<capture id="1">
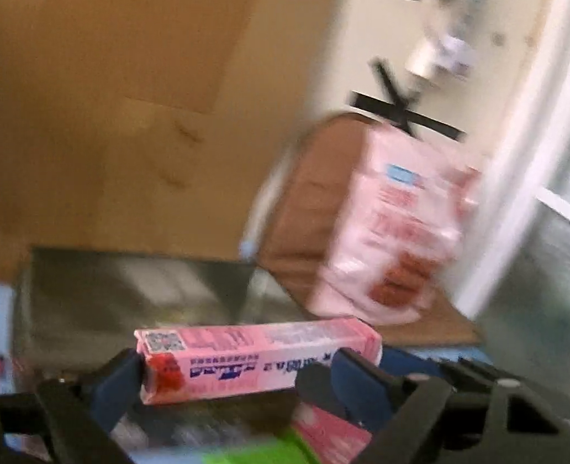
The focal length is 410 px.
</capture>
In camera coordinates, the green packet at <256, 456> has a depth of 0.242 meters.
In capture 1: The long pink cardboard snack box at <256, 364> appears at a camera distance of 0.161 meters.
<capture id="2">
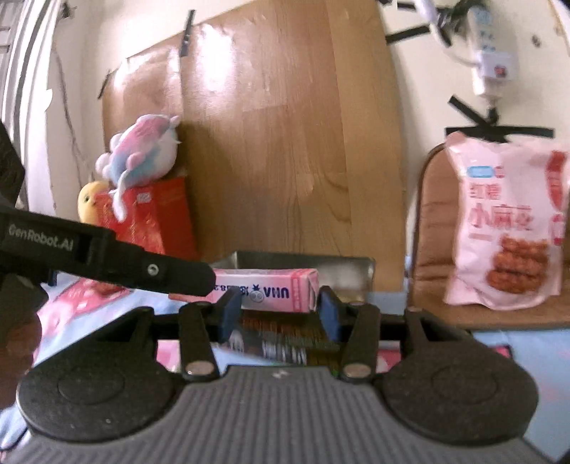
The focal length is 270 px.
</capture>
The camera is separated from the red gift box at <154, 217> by 0.448 meters.
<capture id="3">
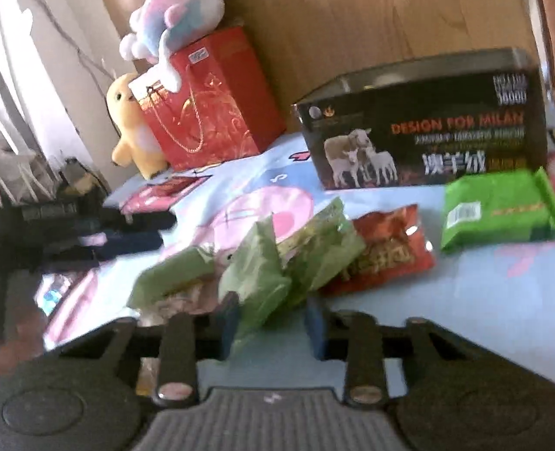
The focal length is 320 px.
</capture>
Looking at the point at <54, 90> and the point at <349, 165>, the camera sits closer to the point at <349, 165>.
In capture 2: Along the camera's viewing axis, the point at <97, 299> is 0.405 meters out.
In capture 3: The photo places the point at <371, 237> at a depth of 0.190 meters.
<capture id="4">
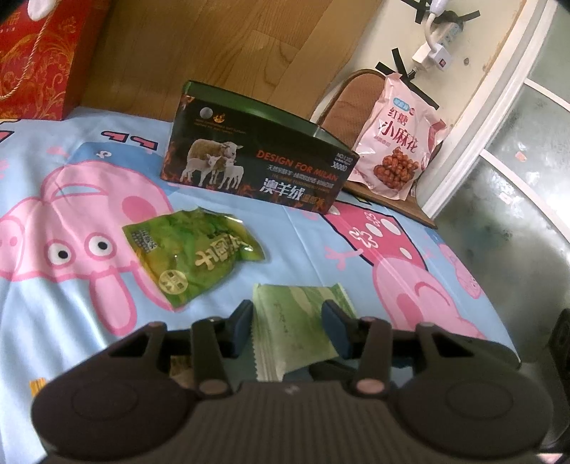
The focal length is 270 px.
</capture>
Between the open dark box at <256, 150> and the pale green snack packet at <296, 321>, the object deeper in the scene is the open dark box.
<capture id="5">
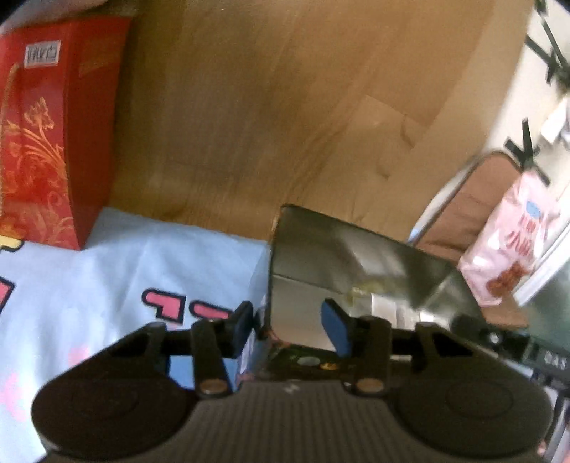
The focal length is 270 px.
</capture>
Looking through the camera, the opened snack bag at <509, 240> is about 0.285 meters away.
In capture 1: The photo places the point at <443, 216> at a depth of 0.475 meters.
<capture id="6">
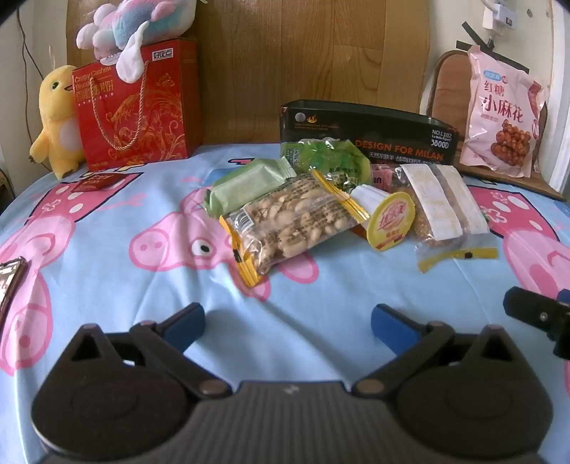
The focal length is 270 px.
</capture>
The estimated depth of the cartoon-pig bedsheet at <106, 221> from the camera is 0.225 meters.
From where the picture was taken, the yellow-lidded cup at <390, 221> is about 0.182 meters away.
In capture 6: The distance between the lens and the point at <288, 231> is 0.178 meters.
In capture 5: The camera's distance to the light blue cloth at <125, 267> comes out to 0.192 meters.
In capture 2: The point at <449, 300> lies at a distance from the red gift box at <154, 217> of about 0.506 meters.
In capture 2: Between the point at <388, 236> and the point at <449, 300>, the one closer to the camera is the point at <449, 300>.
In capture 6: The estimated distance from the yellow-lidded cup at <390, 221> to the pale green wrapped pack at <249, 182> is 0.116 meters.
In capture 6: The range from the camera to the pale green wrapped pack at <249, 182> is 0.213 meters.
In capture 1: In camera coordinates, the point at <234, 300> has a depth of 0.301 meters.
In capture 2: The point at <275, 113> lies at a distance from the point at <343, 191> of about 0.170 meters.
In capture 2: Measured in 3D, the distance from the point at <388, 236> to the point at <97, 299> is 0.536 meters.
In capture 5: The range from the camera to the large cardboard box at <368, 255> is 0.220 meters.
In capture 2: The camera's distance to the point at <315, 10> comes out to 0.329 meters.
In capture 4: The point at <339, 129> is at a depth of 0.494 meters.
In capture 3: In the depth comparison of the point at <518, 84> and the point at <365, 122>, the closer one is the point at <518, 84>.
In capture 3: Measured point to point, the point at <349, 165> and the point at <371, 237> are 0.092 meters apart.
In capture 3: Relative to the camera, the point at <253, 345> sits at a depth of 0.173 meters.
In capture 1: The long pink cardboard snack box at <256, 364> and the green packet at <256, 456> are 0.124 meters apart.
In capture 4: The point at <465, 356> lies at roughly 0.068 meters from the camera.
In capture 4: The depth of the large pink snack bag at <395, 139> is 0.439 meters.
